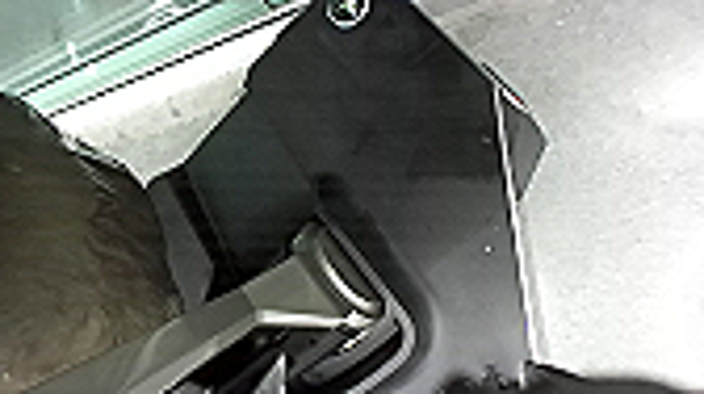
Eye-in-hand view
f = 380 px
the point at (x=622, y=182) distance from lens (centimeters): 62
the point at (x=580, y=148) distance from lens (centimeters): 64
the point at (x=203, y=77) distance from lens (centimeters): 102
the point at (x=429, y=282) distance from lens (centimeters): 40
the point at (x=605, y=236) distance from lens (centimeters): 63
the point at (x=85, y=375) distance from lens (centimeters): 20
